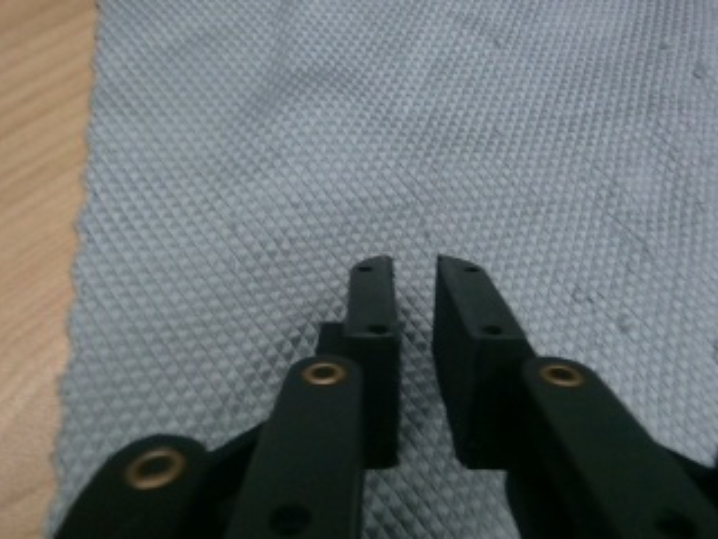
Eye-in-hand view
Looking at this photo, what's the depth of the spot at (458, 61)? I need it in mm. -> 155 millimeters
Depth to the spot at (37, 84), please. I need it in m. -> 0.157 meters
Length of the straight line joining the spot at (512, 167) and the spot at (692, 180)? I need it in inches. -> 3.0 inches
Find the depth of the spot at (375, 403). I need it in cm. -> 7.8 centimeters
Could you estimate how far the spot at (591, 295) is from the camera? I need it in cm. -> 11.3 centimeters
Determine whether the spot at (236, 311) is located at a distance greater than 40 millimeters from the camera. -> yes
